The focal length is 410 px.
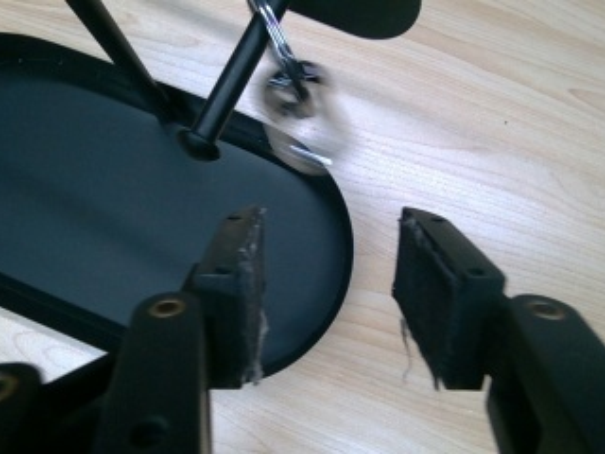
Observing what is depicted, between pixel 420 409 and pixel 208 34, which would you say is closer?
pixel 420 409

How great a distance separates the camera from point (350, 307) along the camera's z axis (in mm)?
259

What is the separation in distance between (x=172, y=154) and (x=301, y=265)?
0.111m

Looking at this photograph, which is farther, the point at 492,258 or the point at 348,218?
the point at 492,258

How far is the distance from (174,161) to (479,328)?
0.231 metres

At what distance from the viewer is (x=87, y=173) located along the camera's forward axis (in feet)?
0.870

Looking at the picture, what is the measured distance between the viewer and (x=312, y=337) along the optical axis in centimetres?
24.9

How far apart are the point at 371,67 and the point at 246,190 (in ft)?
0.394

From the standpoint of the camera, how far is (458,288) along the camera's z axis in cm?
7.6

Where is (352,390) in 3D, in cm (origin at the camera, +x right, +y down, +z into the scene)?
(3.1, 10.1, 25.2)

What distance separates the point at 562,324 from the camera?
0.068 m

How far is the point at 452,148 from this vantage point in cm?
27.5

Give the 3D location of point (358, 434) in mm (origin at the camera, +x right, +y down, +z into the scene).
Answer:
(34, 126, 249)

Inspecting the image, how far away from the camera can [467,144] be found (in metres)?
0.276

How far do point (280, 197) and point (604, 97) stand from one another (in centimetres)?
23.3

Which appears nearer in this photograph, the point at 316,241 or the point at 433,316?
the point at 433,316

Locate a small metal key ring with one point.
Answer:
(292, 84)

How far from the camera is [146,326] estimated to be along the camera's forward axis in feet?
0.220
